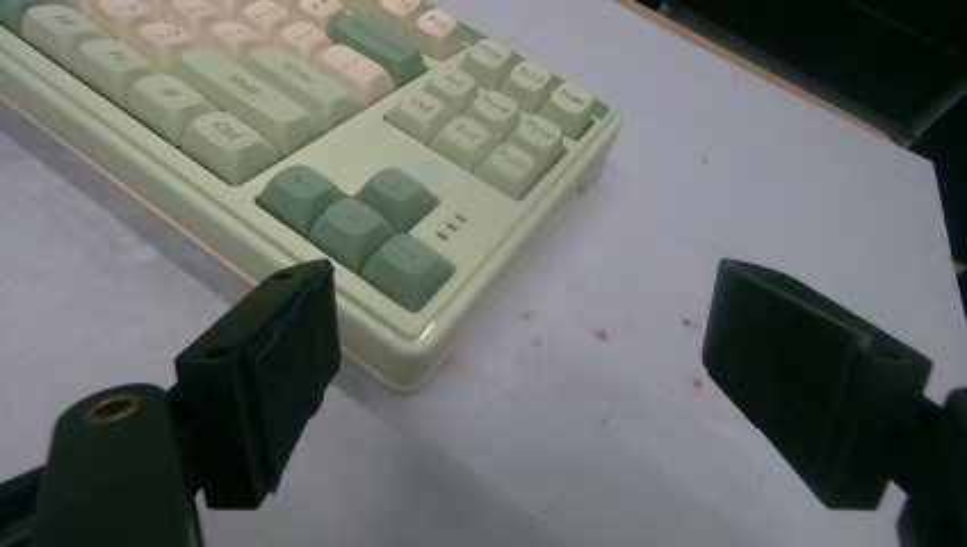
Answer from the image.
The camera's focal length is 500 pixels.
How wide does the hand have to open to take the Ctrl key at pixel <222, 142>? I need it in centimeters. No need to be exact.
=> About 2 cm.
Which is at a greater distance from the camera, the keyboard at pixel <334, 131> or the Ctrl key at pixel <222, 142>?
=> The keyboard.
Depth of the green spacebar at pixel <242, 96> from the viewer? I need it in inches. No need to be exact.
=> About 6 in.
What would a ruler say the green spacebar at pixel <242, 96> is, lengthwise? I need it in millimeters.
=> About 50 mm.
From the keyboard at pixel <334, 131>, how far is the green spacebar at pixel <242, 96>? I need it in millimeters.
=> About 29 mm.
